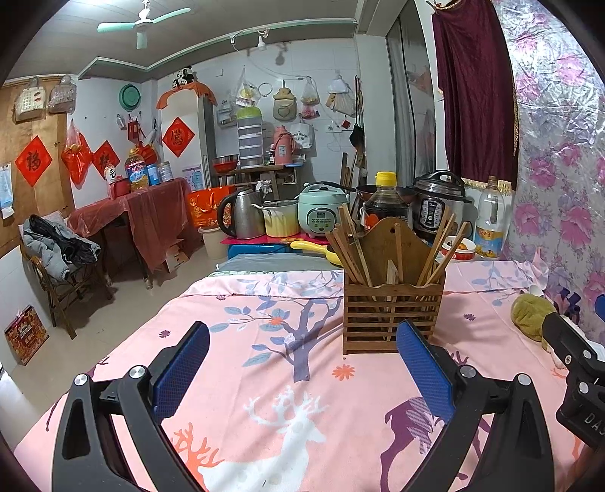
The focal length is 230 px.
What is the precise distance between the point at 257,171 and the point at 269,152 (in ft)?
0.828

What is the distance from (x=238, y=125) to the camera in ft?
6.028

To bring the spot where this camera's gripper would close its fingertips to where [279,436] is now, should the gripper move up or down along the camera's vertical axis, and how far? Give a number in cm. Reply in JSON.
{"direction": "down", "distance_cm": 16.2}

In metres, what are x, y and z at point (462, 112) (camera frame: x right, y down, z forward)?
(0.725, -0.666, 0.721)

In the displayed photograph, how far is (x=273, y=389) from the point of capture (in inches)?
10.58

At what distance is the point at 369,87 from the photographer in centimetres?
171.3

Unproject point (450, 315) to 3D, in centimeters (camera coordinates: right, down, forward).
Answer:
(28.8, 11.2, 38.3)

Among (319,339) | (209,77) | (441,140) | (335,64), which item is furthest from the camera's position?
(209,77)

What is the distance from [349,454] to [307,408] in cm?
8.1

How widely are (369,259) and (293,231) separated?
26.99 inches

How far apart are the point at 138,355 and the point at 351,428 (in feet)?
1.183

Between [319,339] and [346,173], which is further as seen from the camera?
[346,173]

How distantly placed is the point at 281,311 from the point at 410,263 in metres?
0.260

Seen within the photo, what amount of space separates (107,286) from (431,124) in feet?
11.546

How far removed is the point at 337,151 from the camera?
221.2cm

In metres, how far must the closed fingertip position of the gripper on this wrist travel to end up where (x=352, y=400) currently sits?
0.193

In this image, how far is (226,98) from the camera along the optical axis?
6.640ft

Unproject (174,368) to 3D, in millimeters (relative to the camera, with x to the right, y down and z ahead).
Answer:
(-50, 42, 72)

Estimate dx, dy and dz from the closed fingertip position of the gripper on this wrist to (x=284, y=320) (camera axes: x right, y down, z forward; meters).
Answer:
(-0.037, 0.082, 0.294)

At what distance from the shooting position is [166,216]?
5.339ft

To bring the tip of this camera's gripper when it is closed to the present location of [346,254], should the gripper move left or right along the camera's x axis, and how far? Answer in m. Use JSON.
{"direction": "right", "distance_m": 0.051}

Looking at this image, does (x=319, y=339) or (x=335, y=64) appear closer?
(x=319, y=339)

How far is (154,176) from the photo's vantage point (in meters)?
1.480

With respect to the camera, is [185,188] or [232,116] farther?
[232,116]

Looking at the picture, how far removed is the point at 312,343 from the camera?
358 millimetres

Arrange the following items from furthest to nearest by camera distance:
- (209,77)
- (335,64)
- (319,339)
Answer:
(209,77), (335,64), (319,339)

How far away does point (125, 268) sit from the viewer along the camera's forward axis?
1.889 m
